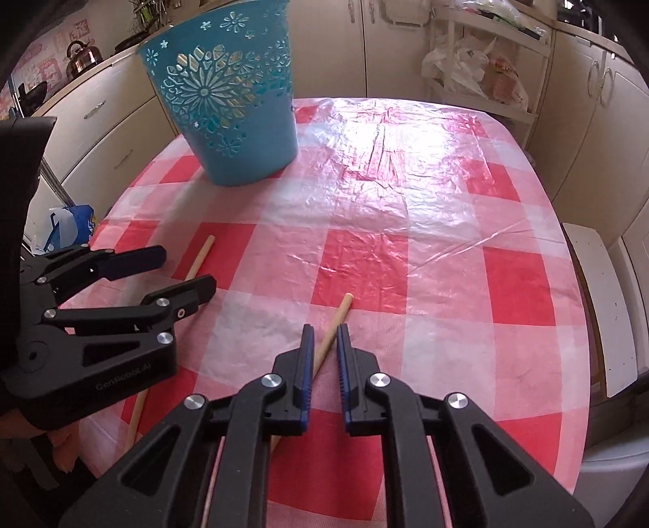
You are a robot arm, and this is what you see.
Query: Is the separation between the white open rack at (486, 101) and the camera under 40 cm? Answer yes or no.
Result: No.
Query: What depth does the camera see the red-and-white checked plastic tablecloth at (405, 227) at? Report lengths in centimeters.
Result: 16.5 cm.
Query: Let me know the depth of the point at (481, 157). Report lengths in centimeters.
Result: The camera is 20.1 cm from the point at (481, 157).
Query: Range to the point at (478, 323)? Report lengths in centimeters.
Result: 12.2 cm, roughly.
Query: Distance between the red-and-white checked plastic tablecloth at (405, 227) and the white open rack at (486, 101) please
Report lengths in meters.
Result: It comes to 0.741 m.
